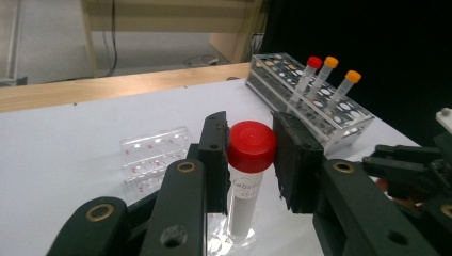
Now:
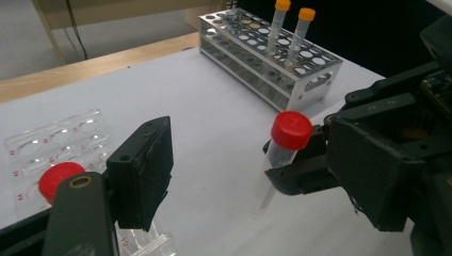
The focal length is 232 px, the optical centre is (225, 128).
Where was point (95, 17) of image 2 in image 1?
[133, 27]
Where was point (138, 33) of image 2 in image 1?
[164, 45]
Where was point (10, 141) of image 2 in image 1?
[124, 142]
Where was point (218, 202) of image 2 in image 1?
[266, 220]
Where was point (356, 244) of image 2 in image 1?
out of view
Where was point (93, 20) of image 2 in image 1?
[130, 29]
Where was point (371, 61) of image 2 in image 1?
[383, 113]
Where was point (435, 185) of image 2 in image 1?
on the gripper
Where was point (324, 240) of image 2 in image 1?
out of view
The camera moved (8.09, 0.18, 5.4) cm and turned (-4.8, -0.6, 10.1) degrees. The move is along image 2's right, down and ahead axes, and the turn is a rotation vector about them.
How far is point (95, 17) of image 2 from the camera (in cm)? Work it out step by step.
Same point in image 1: (133, 27)
Lens distortion: small
With the camera's turn undone = (133, 27) rotated by (4.8, 0.6, -10.1) degrees = (114, 22)
Disparity in x = 114 - 95 = 19 px
Pixels from centre = 114 - 225 = -111 px
Depth = (focal length * move right - pixels from centre * move ahead) / disparity = (232 * 8.09 - (-111) * 5.4) / 19 = (1876.88 - (-599.4)) / 19 = 2476.28 / 19 = 130.3 cm
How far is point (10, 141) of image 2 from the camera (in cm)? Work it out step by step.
Same point in image 1: (124, 142)
Lens distortion: small
With the camera's turn undone = (124, 142) rotated by (4.8, 0.6, -10.1) degrees = (130, 140)
Disparity in x = 130 - 10 = 120 px
Pixels from centre = 130 - 225 = -95 px
Depth = (focal length * move right - pixels from centre * move ahead) / disparity = (232 * 8.09 - (-95) * 5.4) / 120 = (1876.88 - (-513)) / 120 = 2389.88 / 120 = 19.9 cm
